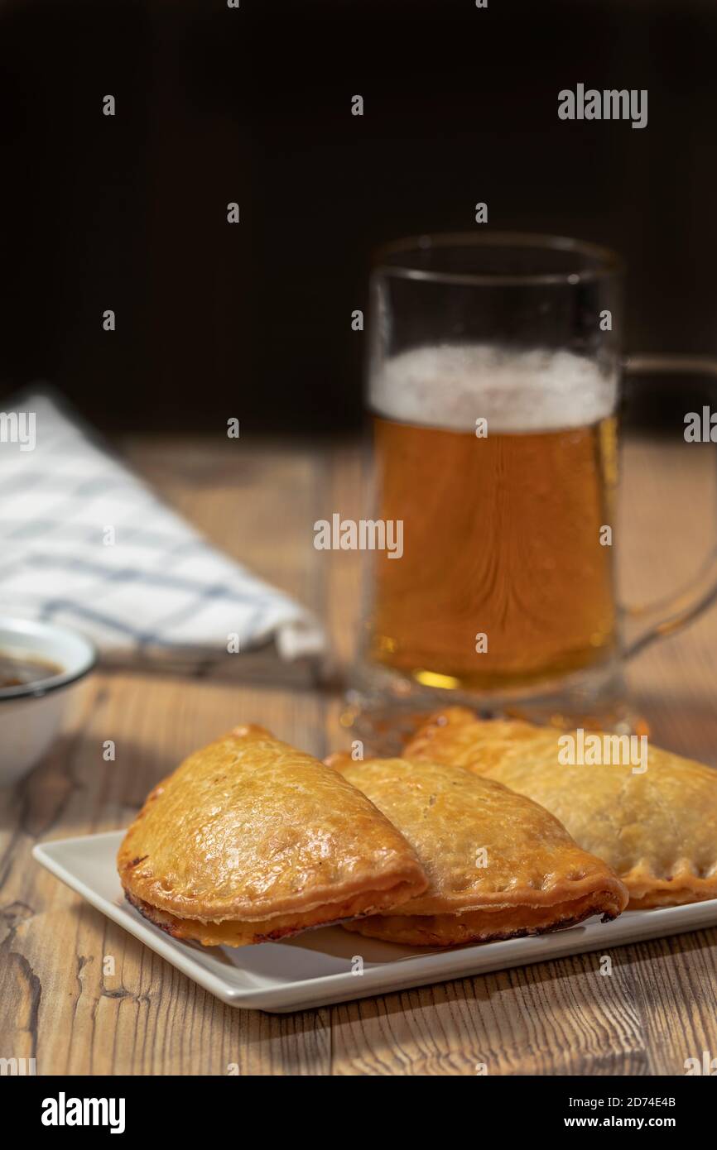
### What's the depth to the beer foam, in centimetres?
86.6

### What's the depth to the beer, in centimetres?
87.4

### What's the depth to the surface at (493, 572), in centimetres?
87.9

### What's the depth to the surface at (269, 660), in centimetres?
100.0

